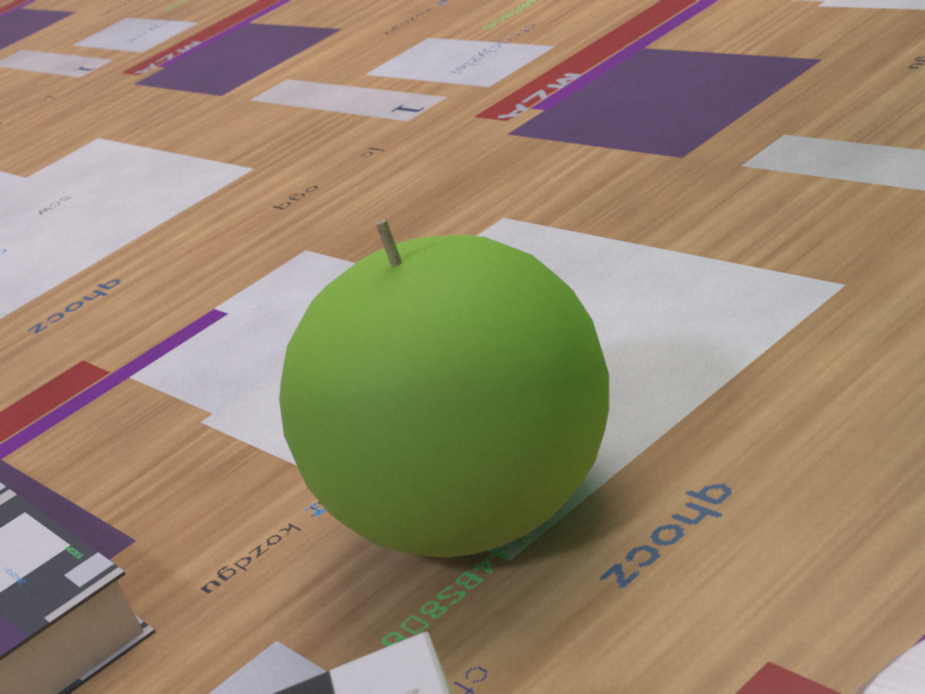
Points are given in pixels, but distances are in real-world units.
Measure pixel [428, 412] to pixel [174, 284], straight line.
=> approximately 248 mm
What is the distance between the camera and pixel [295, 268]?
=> approximately 516 mm
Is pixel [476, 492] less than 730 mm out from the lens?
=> yes
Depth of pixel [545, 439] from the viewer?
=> approximately 316 mm
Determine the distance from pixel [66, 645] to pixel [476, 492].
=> approximately 103 mm
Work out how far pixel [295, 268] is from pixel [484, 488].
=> approximately 217 mm
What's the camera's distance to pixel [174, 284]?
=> approximately 536 mm
